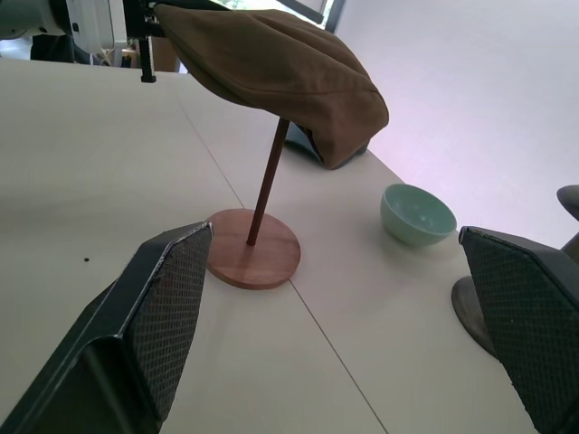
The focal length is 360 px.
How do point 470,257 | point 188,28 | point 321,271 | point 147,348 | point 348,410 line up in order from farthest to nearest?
1. point 321,271
2. point 348,410
3. point 188,28
4. point 470,257
5. point 147,348

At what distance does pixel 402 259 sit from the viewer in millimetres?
573

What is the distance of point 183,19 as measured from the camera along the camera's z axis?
260 mm

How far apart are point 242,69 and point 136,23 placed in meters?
0.098

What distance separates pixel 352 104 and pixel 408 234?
1.061 feet

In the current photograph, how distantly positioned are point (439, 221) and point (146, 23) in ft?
1.736

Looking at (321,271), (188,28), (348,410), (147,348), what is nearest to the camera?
(147,348)

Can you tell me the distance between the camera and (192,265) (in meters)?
0.086

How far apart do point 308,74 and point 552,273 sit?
0.249m

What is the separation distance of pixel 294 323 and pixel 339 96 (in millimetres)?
260

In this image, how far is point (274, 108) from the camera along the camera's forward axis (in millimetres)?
294

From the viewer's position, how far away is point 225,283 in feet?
1.441

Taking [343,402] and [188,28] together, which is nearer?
[188,28]

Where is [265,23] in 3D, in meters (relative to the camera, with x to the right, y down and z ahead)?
(-0.015, -0.149, 0.273)

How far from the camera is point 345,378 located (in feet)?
1.261

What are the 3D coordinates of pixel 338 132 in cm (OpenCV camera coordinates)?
(4.7, -7.4, 31.2)

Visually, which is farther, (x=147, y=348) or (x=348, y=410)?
(x=348, y=410)

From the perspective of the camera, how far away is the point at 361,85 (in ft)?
1.010

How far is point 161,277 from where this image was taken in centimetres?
6.8

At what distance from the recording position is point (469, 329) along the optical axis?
0.485 m

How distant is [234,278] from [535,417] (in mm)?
384

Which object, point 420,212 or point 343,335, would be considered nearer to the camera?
point 343,335

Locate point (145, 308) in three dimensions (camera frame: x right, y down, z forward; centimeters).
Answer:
(-2.5, 1.6, 6.2)
